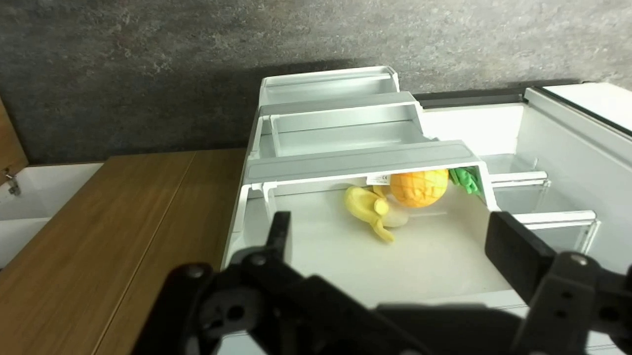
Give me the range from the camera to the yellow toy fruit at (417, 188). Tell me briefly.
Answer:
The distance from the camera to the yellow toy fruit at (417, 188) is 601 millimetres.
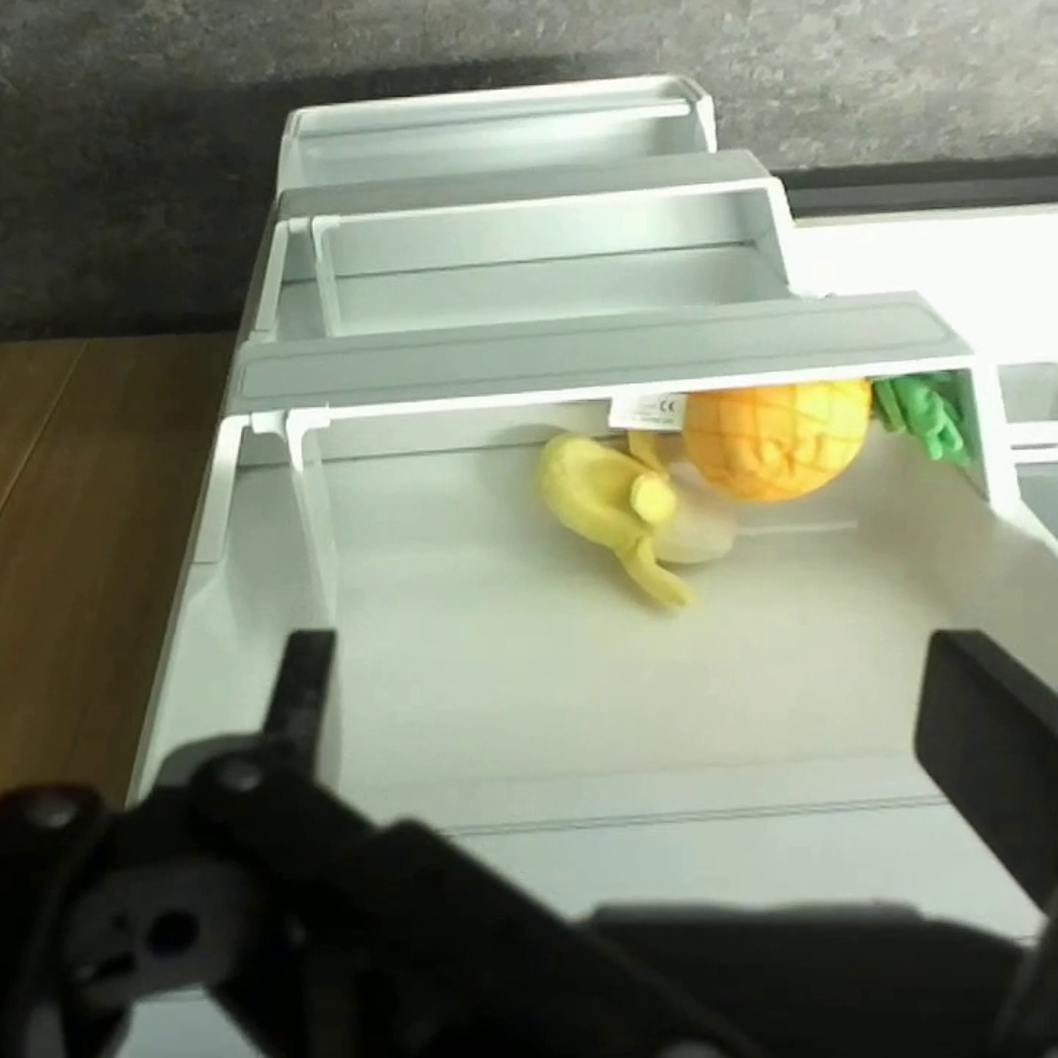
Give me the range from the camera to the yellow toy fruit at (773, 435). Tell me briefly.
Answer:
The distance from the camera to the yellow toy fruit at (773, 435) is 567 millimetres.
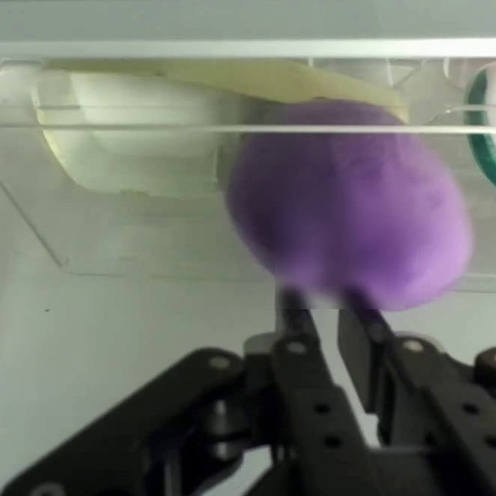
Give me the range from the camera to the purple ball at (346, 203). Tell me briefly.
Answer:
The distance from the camera to the purple ball at (346, 203) is 171 millimetres.
